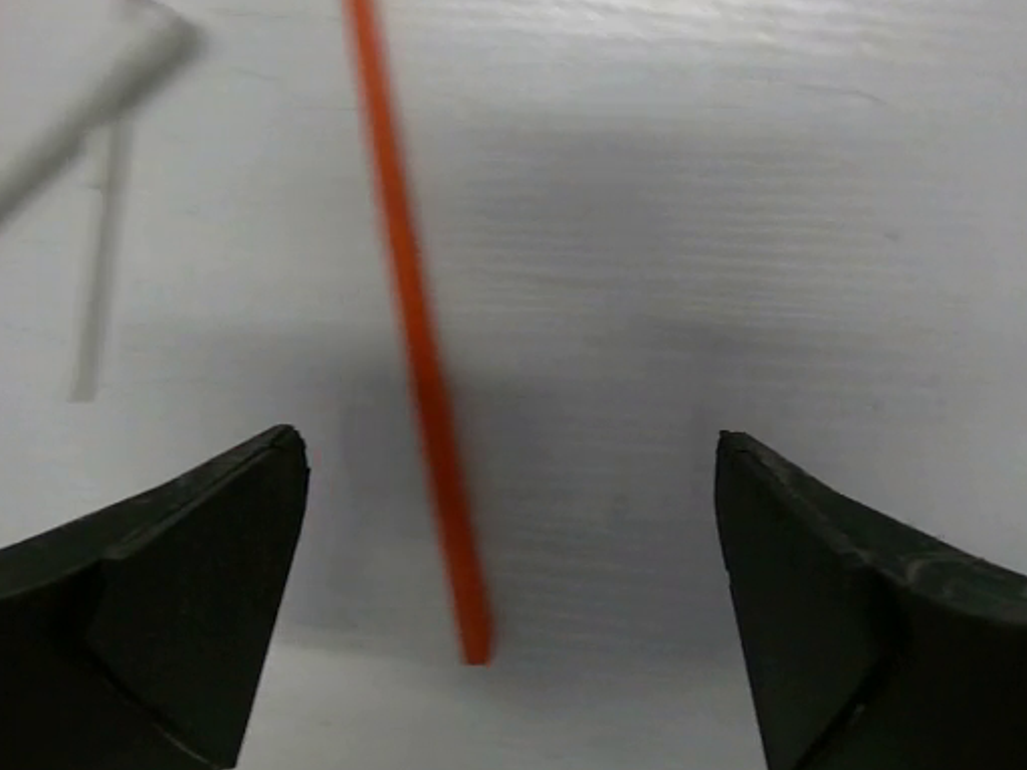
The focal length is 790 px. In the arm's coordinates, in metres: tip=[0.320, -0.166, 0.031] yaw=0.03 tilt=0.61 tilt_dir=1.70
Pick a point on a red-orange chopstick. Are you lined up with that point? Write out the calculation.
Red-orange chopstick: at (473, 610)
Going straight down, the gripper lands at: (517, 410)
Error right in the picture: about -0.011 m
Error up in the picture: about -0.051 m
Picture right, in the arm's axes = (cos(yaw), sin(yaw)) = (cos(0.03), sin(0.03)) = (1.000, 0.030)
Picture up, in the arm's axes = (-sin(yaw), cos(yaw)) = (-0.030, 1.000)
Move = error right * picture right + error up * picture up = -0.011 * (1.000, 0.030) + (-0.051) * (-0.030, 1.000) = (-0.009, -0.051) m
New position = tip + move = (0.320, -0.166) + (-0.009, -0.051) = (0.311, -0.217) m
Distance to move = sqrt((-0.009)^2 + (-0.051)^2) = 0.052 m
Lined up (within 0.02 m)? 0.052 >= 0.02, so no
